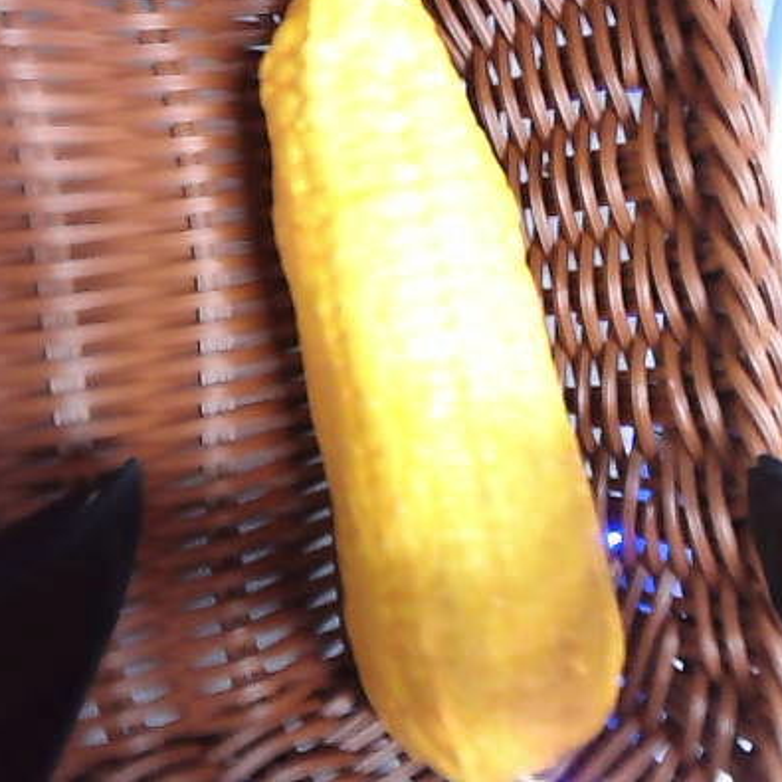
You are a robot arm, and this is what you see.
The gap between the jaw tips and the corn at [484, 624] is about 22 millimeters.
